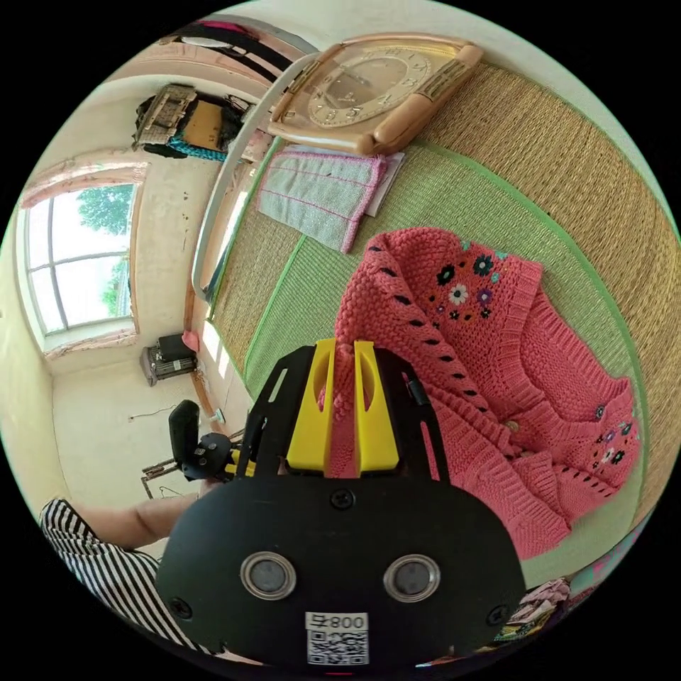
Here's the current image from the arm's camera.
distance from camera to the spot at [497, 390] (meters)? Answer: 0.166
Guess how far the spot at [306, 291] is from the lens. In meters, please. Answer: 0.328
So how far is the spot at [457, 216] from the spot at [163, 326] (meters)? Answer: 3.555
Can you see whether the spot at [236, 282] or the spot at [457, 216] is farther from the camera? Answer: spot at [236, 282]
